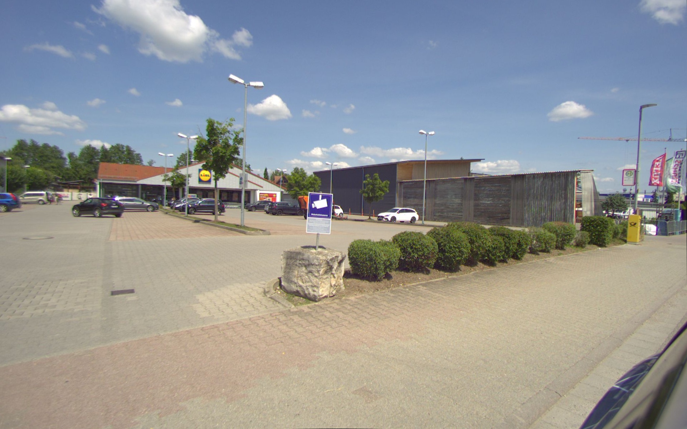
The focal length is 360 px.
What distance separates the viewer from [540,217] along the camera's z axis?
32.3m

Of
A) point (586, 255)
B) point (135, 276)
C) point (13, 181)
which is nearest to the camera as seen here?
point (135, 276)

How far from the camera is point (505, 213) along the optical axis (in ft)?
115

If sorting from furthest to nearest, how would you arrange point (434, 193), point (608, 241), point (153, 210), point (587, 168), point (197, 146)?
point (434, 193)
point (153, 210)
point (587, 168)
point (197, 146)
point (608, 241)

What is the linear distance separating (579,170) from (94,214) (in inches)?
1525

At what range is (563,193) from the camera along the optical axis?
30620 millimetres

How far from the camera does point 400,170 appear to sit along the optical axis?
48.5 metres

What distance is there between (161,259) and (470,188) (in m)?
35.7

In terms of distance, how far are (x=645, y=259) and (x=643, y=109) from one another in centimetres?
991

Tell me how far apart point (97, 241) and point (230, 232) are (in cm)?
460

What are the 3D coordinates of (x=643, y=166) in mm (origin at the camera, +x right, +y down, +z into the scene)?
(14378, -1995, 16740)

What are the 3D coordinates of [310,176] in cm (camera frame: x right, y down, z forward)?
(-385, -434, 4721)

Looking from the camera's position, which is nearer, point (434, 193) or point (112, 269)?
point (112, 269)

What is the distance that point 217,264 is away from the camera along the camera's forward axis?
763 centimetres

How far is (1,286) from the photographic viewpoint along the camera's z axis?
17.9ft

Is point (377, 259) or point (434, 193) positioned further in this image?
point (434, 193)

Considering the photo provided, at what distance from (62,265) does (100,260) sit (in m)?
0.72

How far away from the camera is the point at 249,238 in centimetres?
1224

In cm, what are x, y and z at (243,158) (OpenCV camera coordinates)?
(-419, -217, 1556)

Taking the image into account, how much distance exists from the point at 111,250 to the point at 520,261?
10625mm

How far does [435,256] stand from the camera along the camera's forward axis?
6956 mm

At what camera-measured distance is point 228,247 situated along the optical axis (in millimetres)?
10133

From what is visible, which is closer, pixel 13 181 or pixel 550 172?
pixel 550 172
